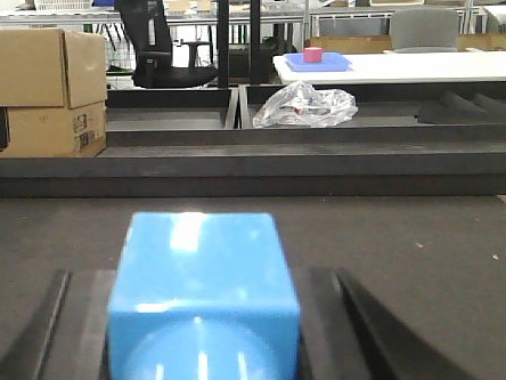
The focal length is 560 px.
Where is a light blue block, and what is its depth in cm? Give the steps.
Location: (204, 324)
Endpoints: (108, 331), (298, 331)
Size in the image = 298 - 108 = 190 px
Physical size: about 2.8 cm
Distance = focal length * physical size / size in the image = 560 * 2.8 / 190 = 8.3 cm
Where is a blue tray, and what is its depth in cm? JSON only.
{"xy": [333, 61], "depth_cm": 209.9}
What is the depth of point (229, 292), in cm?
8.6
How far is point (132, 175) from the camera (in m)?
0.945
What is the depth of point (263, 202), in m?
0.923
